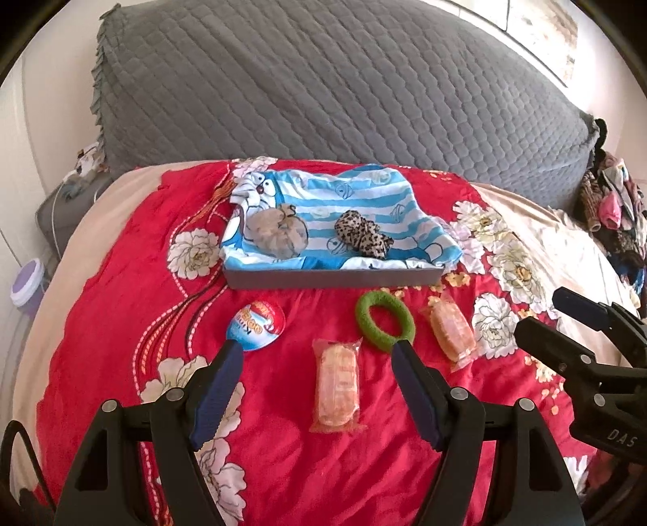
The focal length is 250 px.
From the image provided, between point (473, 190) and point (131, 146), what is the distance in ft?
3.14

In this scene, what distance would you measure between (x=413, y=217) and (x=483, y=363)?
0.825ft

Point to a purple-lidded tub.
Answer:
[26, 281]

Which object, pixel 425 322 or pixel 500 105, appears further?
pixel 500 105

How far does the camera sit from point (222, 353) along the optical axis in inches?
3.93

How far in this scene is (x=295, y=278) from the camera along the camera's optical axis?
0.31 m

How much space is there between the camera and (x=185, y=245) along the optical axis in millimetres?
345

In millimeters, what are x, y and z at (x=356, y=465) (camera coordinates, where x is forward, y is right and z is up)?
(186, 34, -179)

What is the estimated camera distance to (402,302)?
0.987ft

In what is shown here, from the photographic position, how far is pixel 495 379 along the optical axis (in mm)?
239

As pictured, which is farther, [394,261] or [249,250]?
[249,250]

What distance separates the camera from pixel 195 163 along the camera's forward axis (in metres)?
0.55

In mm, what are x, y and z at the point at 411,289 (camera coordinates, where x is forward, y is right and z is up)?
(338, 130, -17)

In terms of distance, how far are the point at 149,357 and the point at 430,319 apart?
34.5 centimetres

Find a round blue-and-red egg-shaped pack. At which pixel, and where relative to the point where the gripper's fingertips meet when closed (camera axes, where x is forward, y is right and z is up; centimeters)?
(256,327), offset (12.3, -6.7, -1.8)

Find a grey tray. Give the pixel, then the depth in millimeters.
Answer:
(332, 278), 317 millimeters

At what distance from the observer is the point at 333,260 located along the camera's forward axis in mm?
306

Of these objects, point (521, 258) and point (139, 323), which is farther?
point (521, 258)

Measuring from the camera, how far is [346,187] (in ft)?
1.44

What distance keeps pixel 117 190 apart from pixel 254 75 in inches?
17.92

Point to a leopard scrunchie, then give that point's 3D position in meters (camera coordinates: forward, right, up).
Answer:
(363,234), at (0.345, 0.061, 0.061)

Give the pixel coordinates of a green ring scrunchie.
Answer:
[384,320]

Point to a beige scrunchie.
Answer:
(277, 237)
